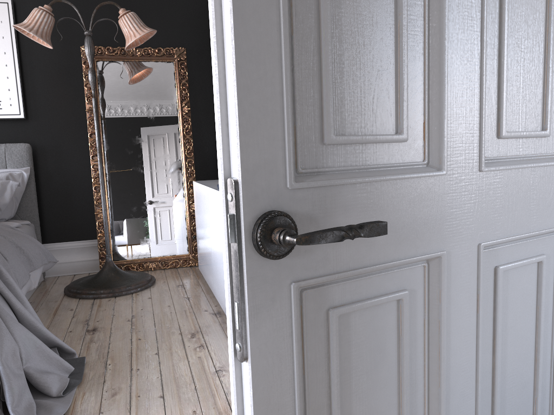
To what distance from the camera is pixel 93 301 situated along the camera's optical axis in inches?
151

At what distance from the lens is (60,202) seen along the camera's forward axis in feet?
15.3

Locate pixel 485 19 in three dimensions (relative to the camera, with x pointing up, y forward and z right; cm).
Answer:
(40, 98, 43)

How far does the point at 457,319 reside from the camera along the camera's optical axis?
104 centimetres

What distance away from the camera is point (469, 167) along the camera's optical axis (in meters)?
1.01

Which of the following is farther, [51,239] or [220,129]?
[51,239]

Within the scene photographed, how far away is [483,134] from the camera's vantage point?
3.33ft

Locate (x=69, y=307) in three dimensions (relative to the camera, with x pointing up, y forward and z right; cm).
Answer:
(-70, 368, -159)

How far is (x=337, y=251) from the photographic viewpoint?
843mm

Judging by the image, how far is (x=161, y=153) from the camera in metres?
4.78

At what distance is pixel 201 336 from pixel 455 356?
85.2 inches

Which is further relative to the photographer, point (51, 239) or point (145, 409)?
point (51, 239)

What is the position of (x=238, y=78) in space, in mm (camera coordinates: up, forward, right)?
(207, 713, -58)

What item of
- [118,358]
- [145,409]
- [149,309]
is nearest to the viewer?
[145,409]

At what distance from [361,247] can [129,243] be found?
4.17m

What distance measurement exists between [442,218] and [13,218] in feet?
14.4

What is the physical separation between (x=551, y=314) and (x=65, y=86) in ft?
14.9

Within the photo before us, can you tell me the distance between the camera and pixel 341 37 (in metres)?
0.83

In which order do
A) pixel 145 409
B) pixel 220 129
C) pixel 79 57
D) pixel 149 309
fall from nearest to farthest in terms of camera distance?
1. pixel 220 129
2. pixel 145 409
3. pixel 149 309
4. pixel 79 57

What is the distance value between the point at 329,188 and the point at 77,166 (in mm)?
4384

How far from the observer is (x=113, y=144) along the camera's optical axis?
465cm

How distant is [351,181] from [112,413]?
1.81m
